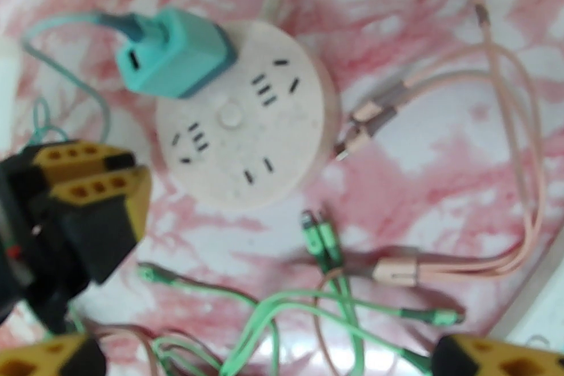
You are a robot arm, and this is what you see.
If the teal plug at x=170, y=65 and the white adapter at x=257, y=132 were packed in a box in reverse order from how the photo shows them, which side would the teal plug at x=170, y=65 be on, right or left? right
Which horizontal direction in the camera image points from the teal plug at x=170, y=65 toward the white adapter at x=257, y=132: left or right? right
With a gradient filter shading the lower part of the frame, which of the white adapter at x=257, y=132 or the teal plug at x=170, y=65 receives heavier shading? the white adapter
